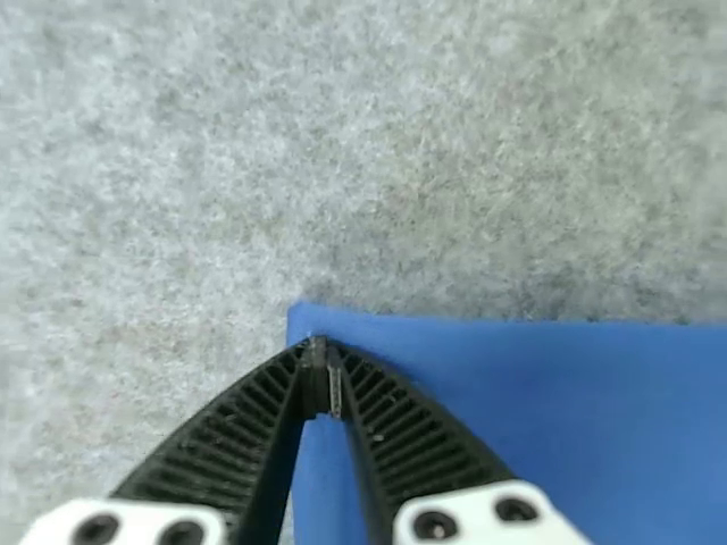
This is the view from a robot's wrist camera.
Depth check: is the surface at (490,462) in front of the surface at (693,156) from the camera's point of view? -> yes
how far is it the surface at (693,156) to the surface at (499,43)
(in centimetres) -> 5.6 centimetres
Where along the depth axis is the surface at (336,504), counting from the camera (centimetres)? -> 13.6 centimetres
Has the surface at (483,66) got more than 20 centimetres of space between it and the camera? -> no
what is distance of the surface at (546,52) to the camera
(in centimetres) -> 11.7 centimetres
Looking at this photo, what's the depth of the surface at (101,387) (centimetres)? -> 13.6 centimetres
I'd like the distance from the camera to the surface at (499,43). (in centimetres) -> 11.6 centimetres
